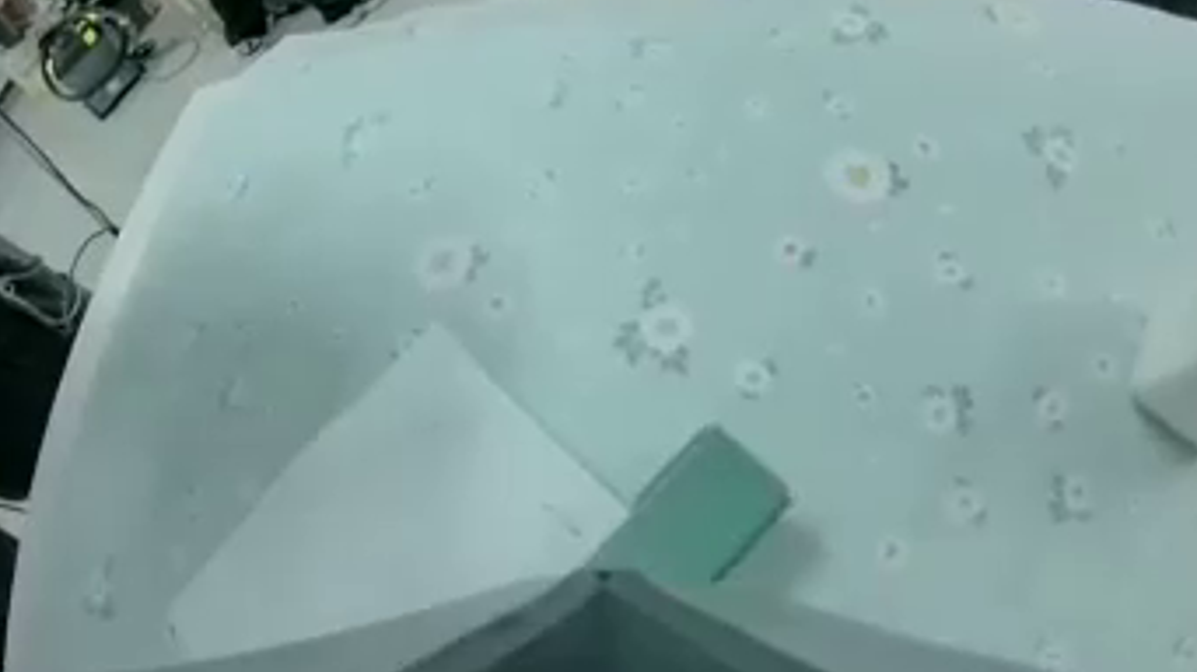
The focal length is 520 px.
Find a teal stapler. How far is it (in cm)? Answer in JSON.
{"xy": [715, 505], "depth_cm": 11.0}
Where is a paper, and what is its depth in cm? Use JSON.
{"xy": [372, 474], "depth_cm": 15.6}
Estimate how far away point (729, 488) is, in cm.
11.1
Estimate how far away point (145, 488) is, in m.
0.171
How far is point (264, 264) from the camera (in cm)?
19.9
